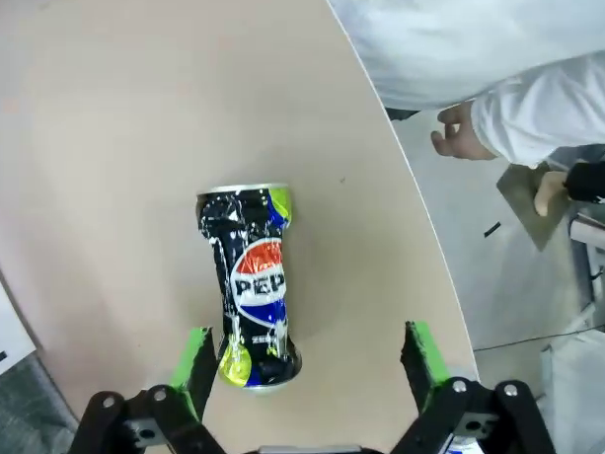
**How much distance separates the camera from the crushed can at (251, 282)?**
roughly 17.7 centimeters

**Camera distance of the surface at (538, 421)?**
roughly 7.4 centimeters

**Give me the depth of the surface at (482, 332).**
roughly 122.0 centimeters

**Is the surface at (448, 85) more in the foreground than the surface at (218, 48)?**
no

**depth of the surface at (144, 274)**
roughly 21.6 centimeters

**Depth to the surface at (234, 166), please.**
roughly 21.9 centimeters

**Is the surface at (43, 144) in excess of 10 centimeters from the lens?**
yes

